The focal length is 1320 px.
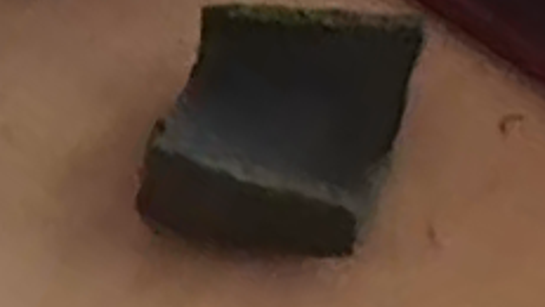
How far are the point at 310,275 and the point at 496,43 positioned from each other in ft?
0.40

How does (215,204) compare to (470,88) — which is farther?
(470,88)

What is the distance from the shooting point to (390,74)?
0.43 metres

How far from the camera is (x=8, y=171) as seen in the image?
1.452ft

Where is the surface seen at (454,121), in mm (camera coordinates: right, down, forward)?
(61, -11, 444)

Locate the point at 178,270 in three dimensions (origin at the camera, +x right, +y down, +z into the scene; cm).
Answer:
(-2.9, 3.6, 41.1)

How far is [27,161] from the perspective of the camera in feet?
1.46

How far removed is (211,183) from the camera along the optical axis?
39.1 cm

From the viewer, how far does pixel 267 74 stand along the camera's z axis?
42.5 cm

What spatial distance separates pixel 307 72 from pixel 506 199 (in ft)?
0.25

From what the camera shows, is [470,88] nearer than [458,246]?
No

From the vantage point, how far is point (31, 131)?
0.45 meters

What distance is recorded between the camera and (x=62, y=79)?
0.47 meters

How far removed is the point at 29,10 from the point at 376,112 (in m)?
0.14

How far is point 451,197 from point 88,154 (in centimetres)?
12.1

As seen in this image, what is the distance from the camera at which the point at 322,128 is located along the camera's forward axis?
16.31 inches

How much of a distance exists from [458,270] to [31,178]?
5.61 inches

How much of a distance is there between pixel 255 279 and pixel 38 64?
120 millimetres

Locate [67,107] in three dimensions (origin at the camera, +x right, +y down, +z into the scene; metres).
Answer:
(-0.069, -0.016, 0.458)

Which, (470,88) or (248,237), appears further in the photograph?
(470,88)

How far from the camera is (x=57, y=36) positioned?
1.574 ft
